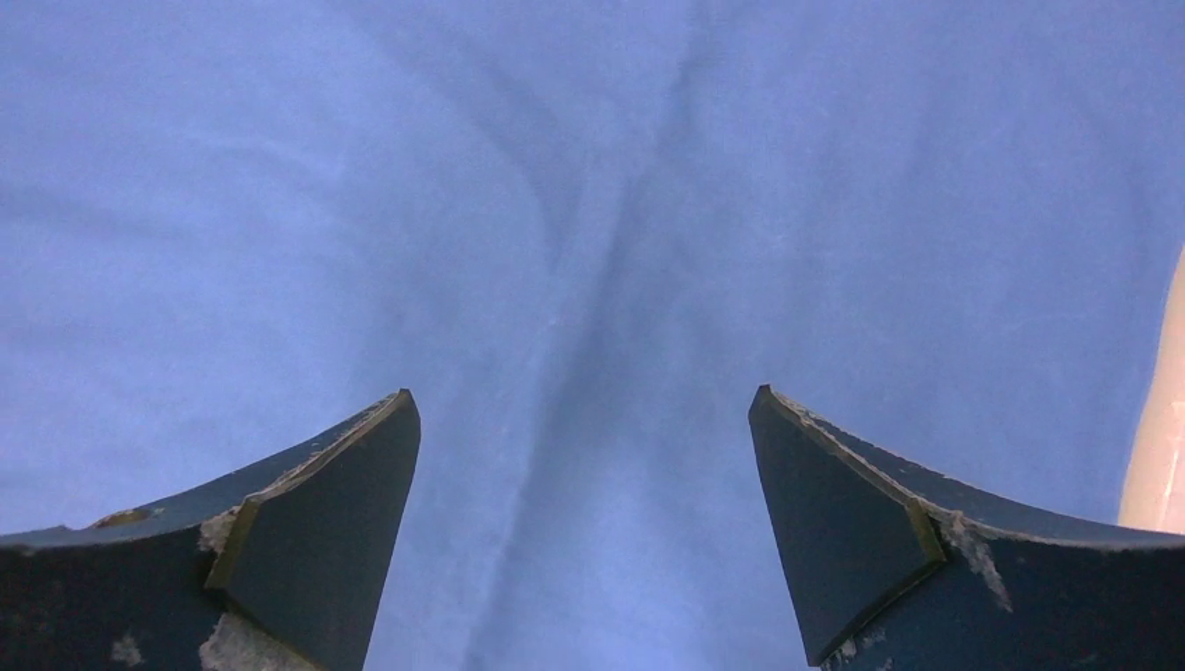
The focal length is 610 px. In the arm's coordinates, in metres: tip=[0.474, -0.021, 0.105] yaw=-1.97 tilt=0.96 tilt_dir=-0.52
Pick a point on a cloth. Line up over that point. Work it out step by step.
Cloth: at (577, 215)
Going straight down, the gripper lands at: (546, 394)
Error right in the image ~ 0.012 m
Error up in the image ~ 0.071 m
Image right, in the arm's axes = (cos(yaw), sin(yaw)) = (cos(-1.97), sin(-1.97)) = (-0.389, -0.921)
Image up, in the arm's axes = (-sin(yaw), cos(yaw)) = (0.921, -0.389)
Move = error right * image right + error up * image up = 0.012 * (-0.389, -0.921) + 0.071 * (0.921, -0.389) = (0.061, -0.039) m
New position = tip + move = (0.474, -0.021) + (0.061, -0.039) = (0.535, -0.060) m
Length of the move = sqrt(0.061**2 + (-0.039)**2) = 0.072 m
Already lined up (within 0.02 m)? 0.072 >= 0.02, so no
